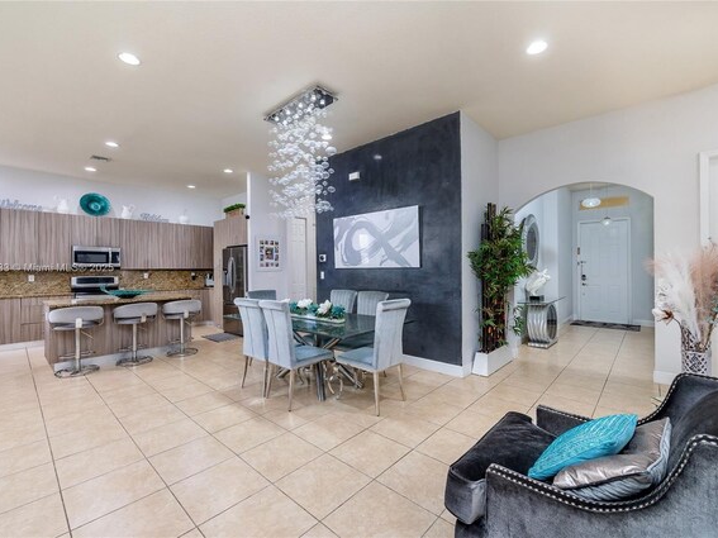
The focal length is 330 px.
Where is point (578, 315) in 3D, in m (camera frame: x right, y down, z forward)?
(4.99, 1.06, 7.54)

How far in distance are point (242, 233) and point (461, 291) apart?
13.9 feet

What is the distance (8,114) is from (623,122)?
269 inches

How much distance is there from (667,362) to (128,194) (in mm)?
9177

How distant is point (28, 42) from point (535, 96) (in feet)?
14.6

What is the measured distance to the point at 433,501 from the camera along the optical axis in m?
1.86

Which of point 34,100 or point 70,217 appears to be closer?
point 34,100

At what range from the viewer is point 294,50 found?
2.63 metres

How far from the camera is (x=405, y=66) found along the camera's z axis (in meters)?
2.88

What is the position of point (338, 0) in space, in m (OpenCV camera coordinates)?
(-0.13, -1.74, 2.13)

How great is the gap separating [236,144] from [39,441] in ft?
12.5

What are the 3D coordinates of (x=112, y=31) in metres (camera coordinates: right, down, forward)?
(-1.80, -1.74, 2.39)

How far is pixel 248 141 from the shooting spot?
4.51 metres

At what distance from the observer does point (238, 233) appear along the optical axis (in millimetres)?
6309

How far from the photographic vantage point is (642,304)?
22.3 feet

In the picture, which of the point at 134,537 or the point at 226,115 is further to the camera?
the point at 226,115

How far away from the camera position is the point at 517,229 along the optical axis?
13.3ft

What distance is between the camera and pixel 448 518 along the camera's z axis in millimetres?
1733

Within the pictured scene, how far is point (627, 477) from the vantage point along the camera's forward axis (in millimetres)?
1011

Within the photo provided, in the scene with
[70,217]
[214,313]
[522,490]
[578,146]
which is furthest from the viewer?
[214,313]

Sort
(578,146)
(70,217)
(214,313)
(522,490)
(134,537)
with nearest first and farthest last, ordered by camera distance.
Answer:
(522,490)
(134,537)
(578,146)
(70,217)
(214,313)

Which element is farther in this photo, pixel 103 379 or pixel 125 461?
pixel 103 379

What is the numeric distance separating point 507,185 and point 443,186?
1.21 metres
